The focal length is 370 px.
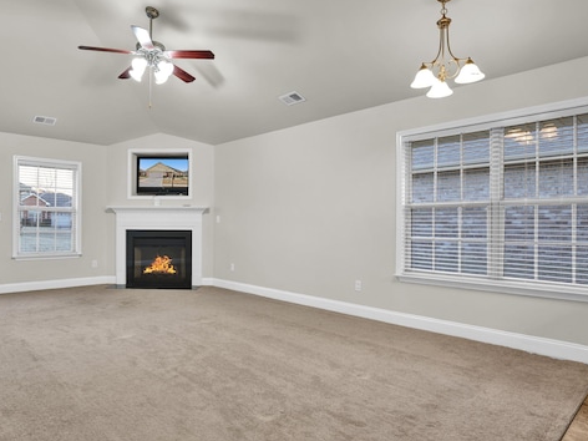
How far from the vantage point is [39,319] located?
4.16 m

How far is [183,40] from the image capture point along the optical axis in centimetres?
411

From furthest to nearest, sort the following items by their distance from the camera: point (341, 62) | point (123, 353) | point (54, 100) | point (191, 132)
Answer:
point (191, 132) → point (54, 100) → point (341, 62) → point (123, 353)

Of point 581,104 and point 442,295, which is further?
point 442,295

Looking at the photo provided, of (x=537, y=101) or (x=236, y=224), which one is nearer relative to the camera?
(x=537, y=101)

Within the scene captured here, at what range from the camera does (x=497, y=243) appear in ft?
12.6

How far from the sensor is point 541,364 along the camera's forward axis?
10.6ft

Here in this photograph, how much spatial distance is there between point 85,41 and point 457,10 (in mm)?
4023

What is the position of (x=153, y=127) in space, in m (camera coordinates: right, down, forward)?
(-2.50, -1.65, 6.51)

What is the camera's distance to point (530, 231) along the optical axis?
368cm

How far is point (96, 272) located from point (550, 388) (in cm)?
679

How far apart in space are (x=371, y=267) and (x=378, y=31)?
8.40 ft

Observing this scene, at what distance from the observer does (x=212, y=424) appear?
2.07 m

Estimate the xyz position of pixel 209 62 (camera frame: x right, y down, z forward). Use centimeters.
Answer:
(-101, -187, 444)

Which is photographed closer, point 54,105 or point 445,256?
point 445,256

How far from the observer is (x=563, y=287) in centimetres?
345

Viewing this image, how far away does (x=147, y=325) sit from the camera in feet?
13.2

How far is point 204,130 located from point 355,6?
3.55 metres

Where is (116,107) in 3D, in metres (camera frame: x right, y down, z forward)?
(-2.79, -1.76, 5.70)

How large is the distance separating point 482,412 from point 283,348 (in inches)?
65.7

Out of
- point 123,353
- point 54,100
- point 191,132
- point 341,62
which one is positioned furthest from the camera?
point 191,132

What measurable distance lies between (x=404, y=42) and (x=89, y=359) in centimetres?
394

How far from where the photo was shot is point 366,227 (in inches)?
185
